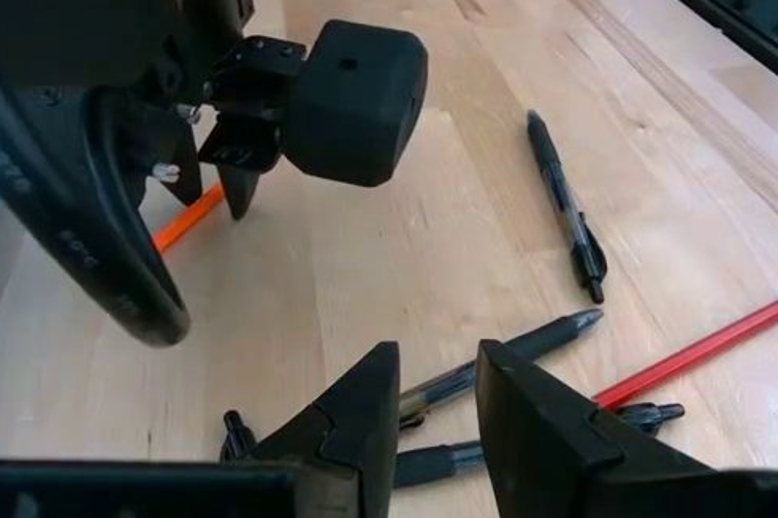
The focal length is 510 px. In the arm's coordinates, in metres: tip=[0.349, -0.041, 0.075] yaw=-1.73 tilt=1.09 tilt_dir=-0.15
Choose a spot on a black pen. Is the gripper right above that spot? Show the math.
Black pen: at (587, 252)
Going straight down, the gripper lands at: (428, 499)
Offset right in the image ≈ 0.077 m
Offset up in the image ≈ 0.103 m
Image right, in the arm's axes = (cos(yaw), sin(yaw)) = (cos(-1.73), sin(-1.73)) = (-0.159, -0.987)
Image up, in the arm's axes = (-sin(yaw), cos(yaw)) = (0.987, -0.159)
Move = offset right × image right + offset up × image up = 0.077 × (-0.159, -0.987) + 0.103 × (0.987, -0.159) = (0.089, -0.092) m
New position = tip + move = (0.349, -0.041) + (0.089, -0.092) = (0.438, -0.133) m
Distance to move = √(0.089² + (-0.092)²) = 0.128 m
Lined up (within 0.02 m)? 0.128 ≥ 0.02, so no
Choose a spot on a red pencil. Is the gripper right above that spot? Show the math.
Red pencil: at (721, 341)
Going straight down, the gripper lands at: (428, 499)
Offset right in the image ≈ 0.122 m
Offset up in the image ≈ 0.060 m
Image right, in the arm's axes = (cos(yaw), sin(yaw)) = (cos(-1.73), sin(-1.73)) = (-0.159, -0.987)
Image up, in the arm's axes = (-sin(yaw), cos(yaw)) = (0.987, -0.159)
Move = offset right × image right + offset up × image up = 0.122 × (-0.159, -0.987) + 0.060 × (0.987, -0.159) = (0.040, -0.130) m
New position = tip + move = (0.349, -0.041) + (0.040, -0.130) = (0.389, -0.171) m
Distance to move = √(0.040² + (-0.130)²) = 0.136 m
Lined up (within 0.02 m)? 0.136 ≥ 0.02, so no
